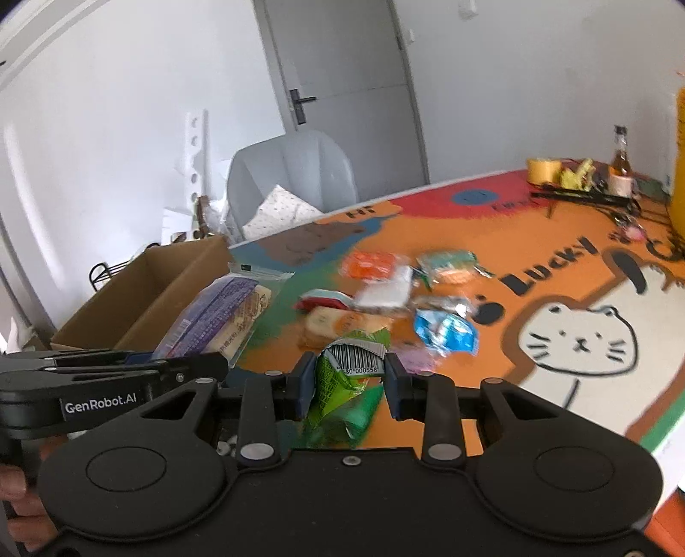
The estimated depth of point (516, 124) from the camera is 41 in.
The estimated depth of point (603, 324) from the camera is 9 in.
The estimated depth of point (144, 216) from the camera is 69 in.
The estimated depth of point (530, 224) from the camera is 17 in.
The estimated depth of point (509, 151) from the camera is 45 in.
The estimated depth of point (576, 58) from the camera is 23 in.
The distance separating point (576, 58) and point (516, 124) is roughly 17 in.
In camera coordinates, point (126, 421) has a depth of 2 in.
